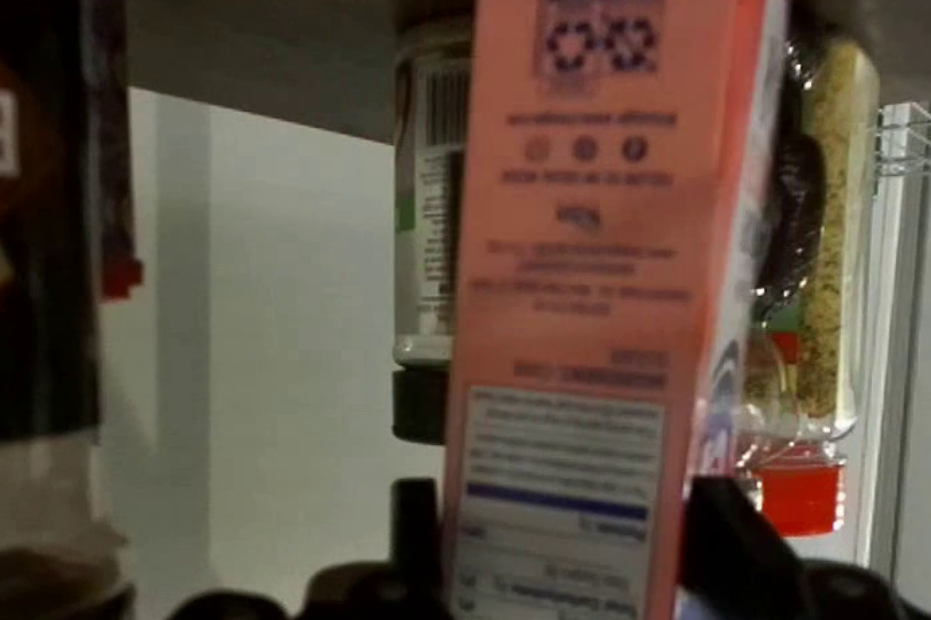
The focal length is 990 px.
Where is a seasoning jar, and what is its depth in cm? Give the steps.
Pixel: (435, 51)
Opposite edges: (409, 440), (436, 22)
Apparent span = sqrt((436 - 409)**2 + (440 - 22)**2) = 419 px
Physical span ~ 11.8 cm
Depth = focal length * physical span / apparent span = 990 * 11.8 / 419 = 27.9 cm
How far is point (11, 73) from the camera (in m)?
0.099
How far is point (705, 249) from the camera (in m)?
0.145
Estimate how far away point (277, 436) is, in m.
0.575
